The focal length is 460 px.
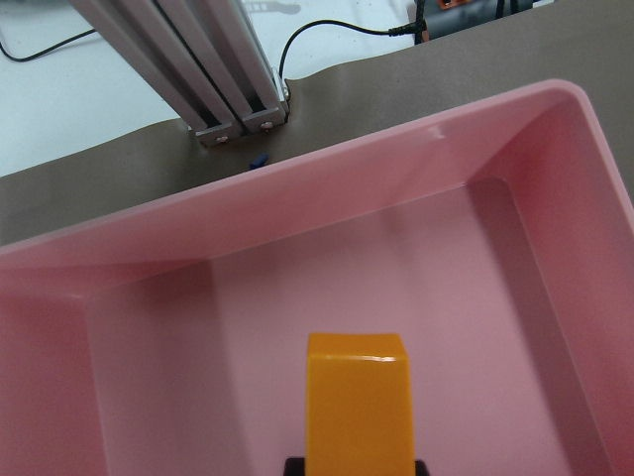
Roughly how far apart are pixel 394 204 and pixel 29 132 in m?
0.418

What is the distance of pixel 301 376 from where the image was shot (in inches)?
11.53

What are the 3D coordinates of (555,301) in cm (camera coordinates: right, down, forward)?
(14.5, 4.0, 28.0)

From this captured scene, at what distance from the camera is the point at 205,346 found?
1.004ft

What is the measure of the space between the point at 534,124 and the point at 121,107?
411 mm

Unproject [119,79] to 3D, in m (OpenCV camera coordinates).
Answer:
(-0.212, -0.167, 0.489)

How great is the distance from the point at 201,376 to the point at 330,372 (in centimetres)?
19.7

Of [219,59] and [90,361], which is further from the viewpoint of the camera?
[90,361]

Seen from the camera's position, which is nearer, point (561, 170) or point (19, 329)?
point (561, 170)

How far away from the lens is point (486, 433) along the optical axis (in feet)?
0.891

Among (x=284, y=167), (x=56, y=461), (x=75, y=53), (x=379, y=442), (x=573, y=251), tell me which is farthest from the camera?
(x=75, y=53)

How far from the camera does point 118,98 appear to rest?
19.08 inches

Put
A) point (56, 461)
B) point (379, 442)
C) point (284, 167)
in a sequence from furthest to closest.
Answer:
point (56, 461), point (284, 167), point (379, 442)

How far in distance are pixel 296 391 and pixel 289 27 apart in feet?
1.182

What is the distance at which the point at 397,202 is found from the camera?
305 mm

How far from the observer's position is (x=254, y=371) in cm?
29.8

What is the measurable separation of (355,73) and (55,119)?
347 millimetres

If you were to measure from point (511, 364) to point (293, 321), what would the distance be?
137 millimetres

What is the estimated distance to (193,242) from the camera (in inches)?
11.08

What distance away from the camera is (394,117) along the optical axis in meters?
0.320

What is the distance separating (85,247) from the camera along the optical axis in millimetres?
246

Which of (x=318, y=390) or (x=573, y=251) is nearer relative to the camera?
(x=318, y=390)

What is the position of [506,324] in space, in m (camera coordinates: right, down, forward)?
(0.116, 0.054, 0.282)
